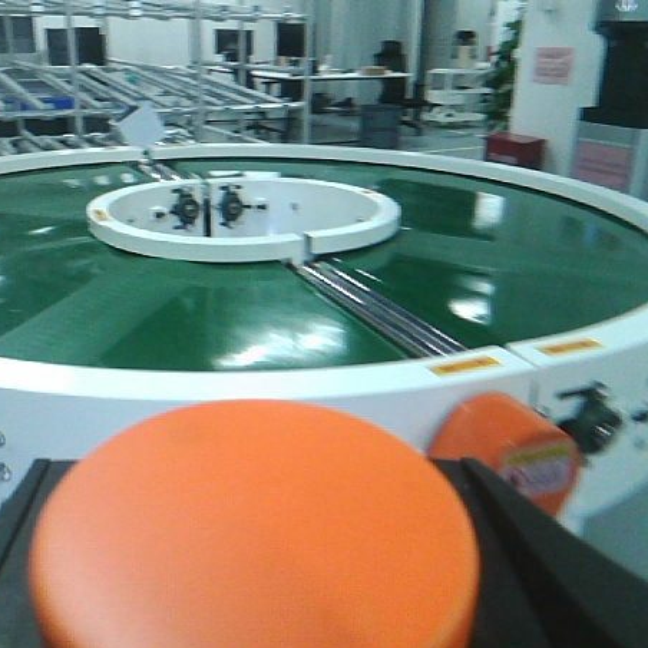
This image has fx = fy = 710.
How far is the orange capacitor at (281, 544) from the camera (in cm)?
8.5
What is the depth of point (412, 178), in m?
1.91
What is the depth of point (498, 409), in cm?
70.5
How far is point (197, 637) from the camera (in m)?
0.07
